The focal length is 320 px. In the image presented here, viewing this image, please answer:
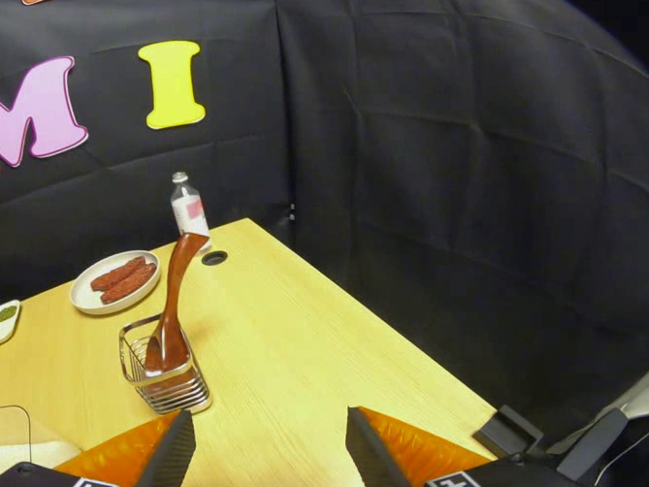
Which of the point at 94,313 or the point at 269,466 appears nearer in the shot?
the point at 269,466

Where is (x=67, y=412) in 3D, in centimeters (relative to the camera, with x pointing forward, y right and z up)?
(24.2, -32.3, -24.2)

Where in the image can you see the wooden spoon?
[169,323]

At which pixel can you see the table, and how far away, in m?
[303, 359], 0.368 m

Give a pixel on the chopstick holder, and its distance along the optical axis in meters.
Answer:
[168, 379], 0.249 meters

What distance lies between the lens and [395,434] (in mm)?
106

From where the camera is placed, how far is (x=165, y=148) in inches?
28.44

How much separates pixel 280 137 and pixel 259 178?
17.5 centimetres

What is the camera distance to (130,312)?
45.0cm

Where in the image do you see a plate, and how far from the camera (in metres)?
[114,280], 0.514 metres

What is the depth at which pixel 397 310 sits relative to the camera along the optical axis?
3.104ft

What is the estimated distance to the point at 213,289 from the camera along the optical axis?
51.3 cm

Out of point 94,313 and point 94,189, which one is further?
point 94,189

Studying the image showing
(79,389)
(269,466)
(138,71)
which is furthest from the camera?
(138,71)

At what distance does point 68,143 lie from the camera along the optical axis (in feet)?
1.734

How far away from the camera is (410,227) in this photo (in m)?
0.829

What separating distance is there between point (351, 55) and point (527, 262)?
744mm

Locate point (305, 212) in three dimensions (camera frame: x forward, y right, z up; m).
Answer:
(1.100, -0.065, 0.122)

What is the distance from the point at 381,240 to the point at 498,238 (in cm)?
35.0

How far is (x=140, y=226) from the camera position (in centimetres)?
73.2

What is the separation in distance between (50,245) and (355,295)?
0.948 meters
